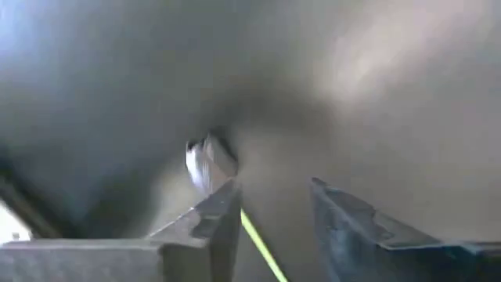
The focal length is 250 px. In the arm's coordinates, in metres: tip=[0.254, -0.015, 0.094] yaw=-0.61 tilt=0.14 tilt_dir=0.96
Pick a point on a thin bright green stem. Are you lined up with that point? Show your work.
Thin bright green stem: pixel (264, 251)
Where the gripper would land: (265, 140)
Error right in the image ≈ -0.001 m
Error up in the image ≈ -0.110 m
Image right, in the arm's axes = (cos(yaw), sin(yaw)) = (cos(-0.61), sin(-0.61)) = (0.820, -0.573)
Image up, in the arm's axes = (-sin(yaw), cos(yaw)) = (0.573, 0.820)
Move = error right × image right + error up × image up = -0.001 × (0.820, -0.573) + (-0.110) × (0.573, 0.820) = (-0.064, -0.090) m
New position = tip + move = (0.254, -0.015) + (-0.064, -0.090) = (0.190, -0.105) m
Length of the move = √((-0.064)² + (-0.090)²) = 0.110 m
Lined up (within 0.02 m)? 0.110 ≥ 0.02, so no
